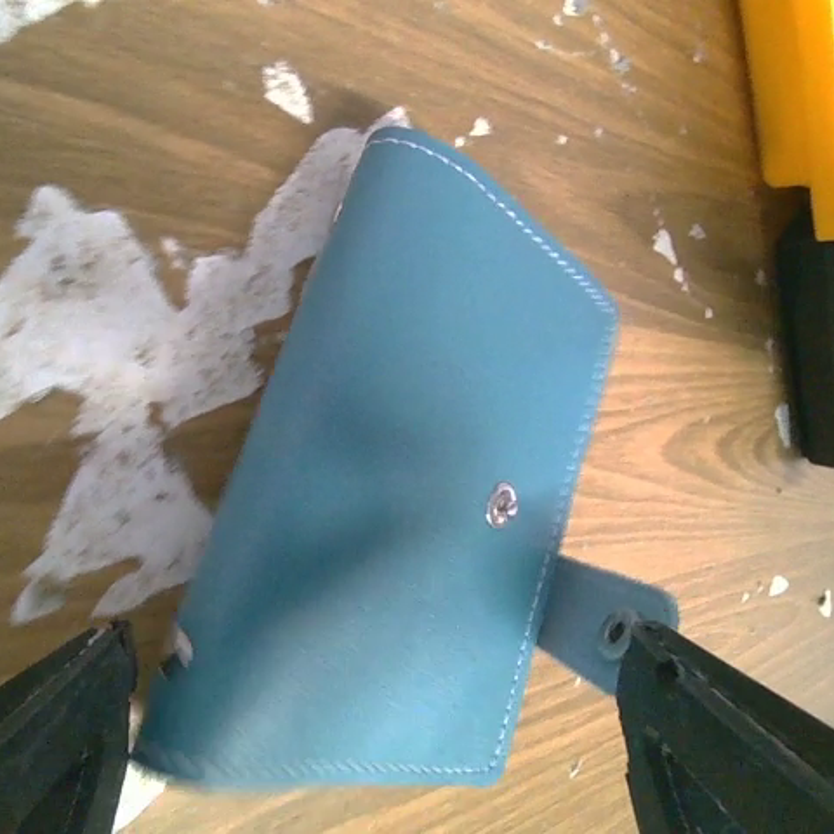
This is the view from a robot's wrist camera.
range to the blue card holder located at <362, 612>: 0.11 m
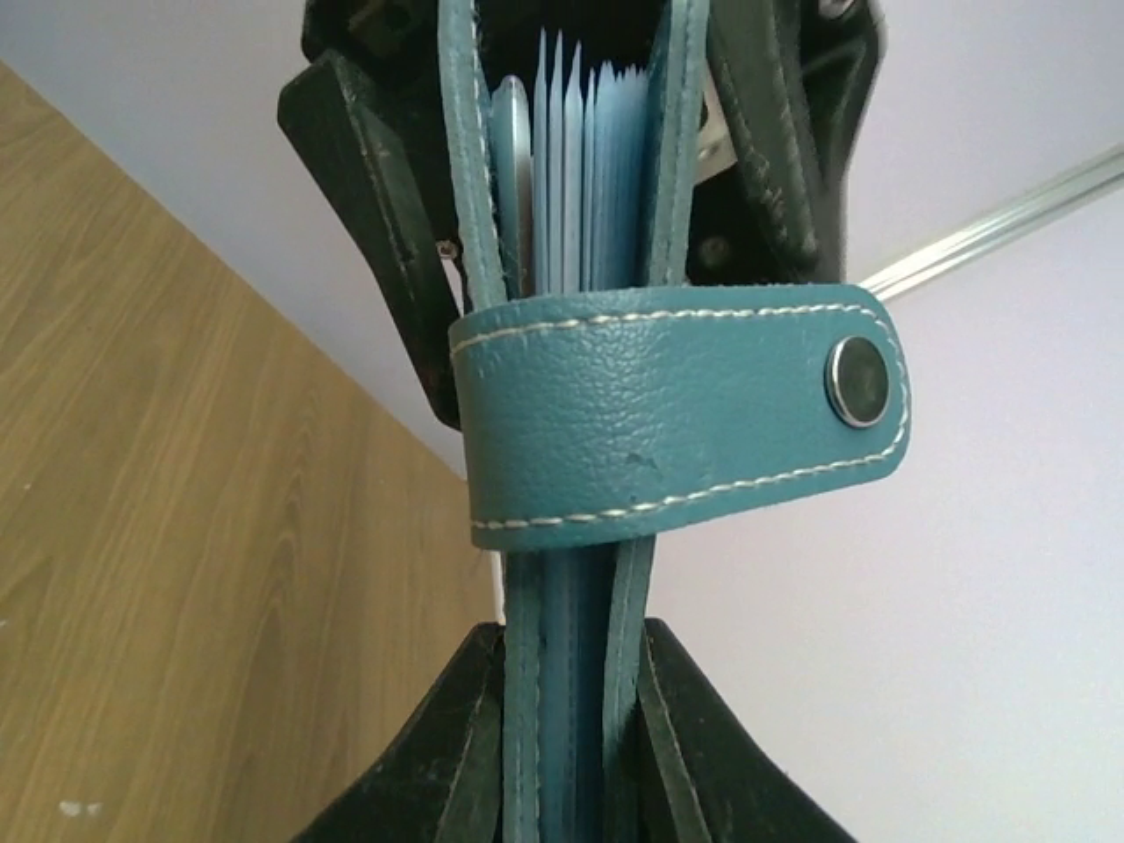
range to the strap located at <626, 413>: 0.06 m
